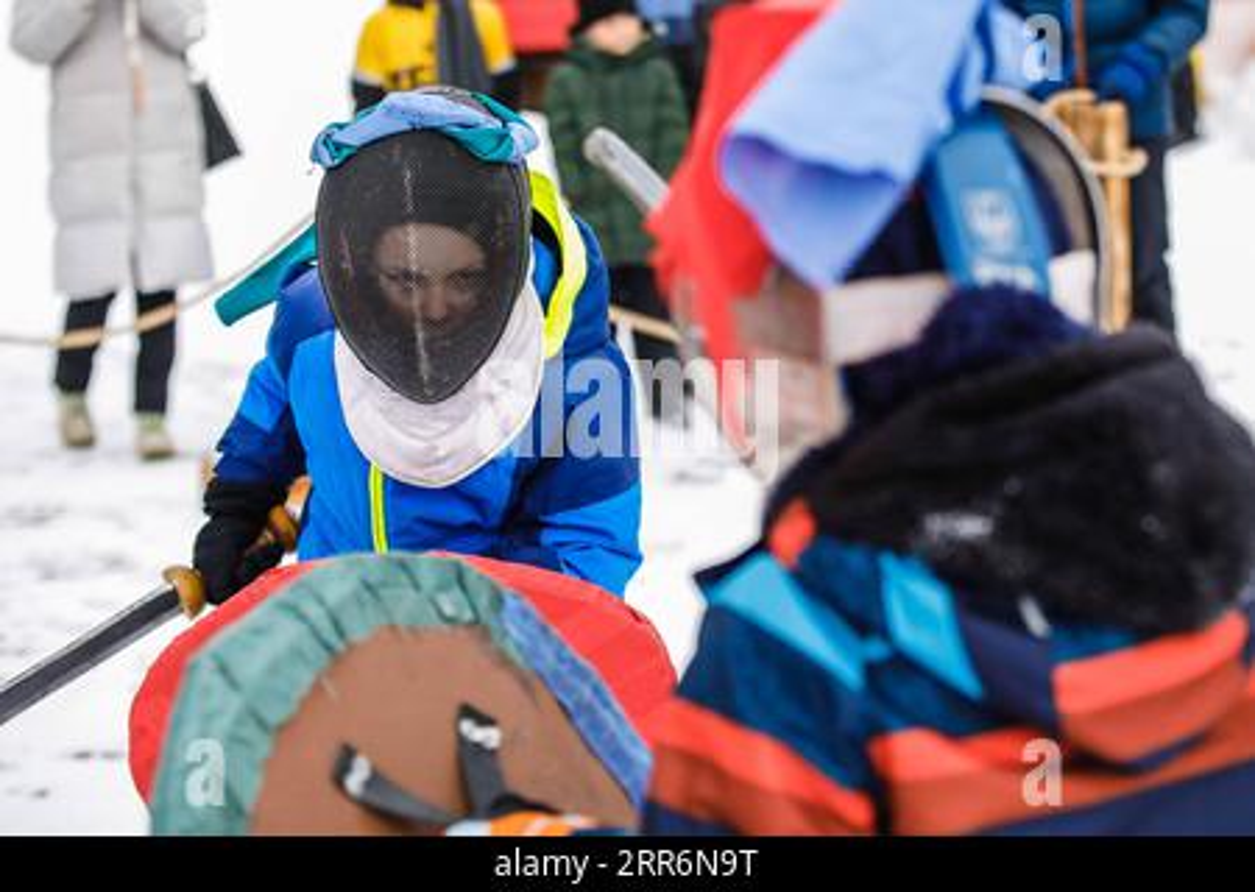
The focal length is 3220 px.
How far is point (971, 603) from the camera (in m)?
2.643
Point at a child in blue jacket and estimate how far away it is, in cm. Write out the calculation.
Location: (436, 363)
Edges: (419, 547), (464, 96)
Apparent size = sqrt((464 - 419)^2 + (547 - 96)^2) = 453 px
True size ≈ 55.9 cm
Distance from the camera = focal length * true size / apparent size = 3220 * 55.9 / 453 = 397.3 cm
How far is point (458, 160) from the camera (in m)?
3.915
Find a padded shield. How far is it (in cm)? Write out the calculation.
Location: (386, 706)
Edges: (174, 717), (609, 695)
Apparent size = sqrt((609 - 174)^2 + (717 - 695)^2) = 436 px
True size ≈ 39.9 cm
Distance from the camera = focal length * true size / apparent size = 3220 * 39.9 / 436 = 294.7 cm
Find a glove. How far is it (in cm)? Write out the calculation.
Location: (235, 536)
Edges: (216, 603), (249, 483)
Apparent size = sqrt((249 - 216)^2 + (603 - 483)^2) = 124 px
True size ≈ 16.0 cm
Distance from the camera = focal length * true size / apparent size = 3220 * 16.0 / 124 = 415.5 cm
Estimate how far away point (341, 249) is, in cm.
391.7
